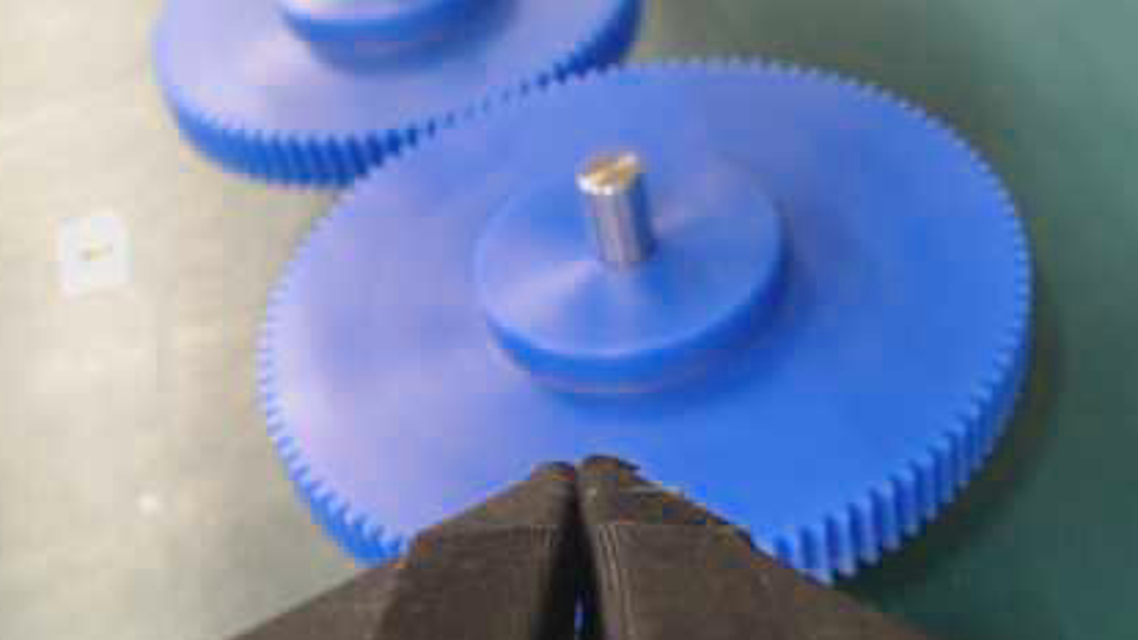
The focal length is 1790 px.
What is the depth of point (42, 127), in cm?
51.7
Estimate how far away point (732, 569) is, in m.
0.12
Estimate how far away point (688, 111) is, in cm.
38.1
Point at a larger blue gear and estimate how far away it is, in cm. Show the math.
Location: (812, 374)
Edge pixels: (269, 299), (1030, 331)
Span in pixels = sqrt((1030 - 269)**2 + (331 - 299)**2) = 762 px
Real span ~ 14.9 cm
Depth = focal length * real span / span in pixels = 1790 * 14.9 / 762 = 35.0 cm
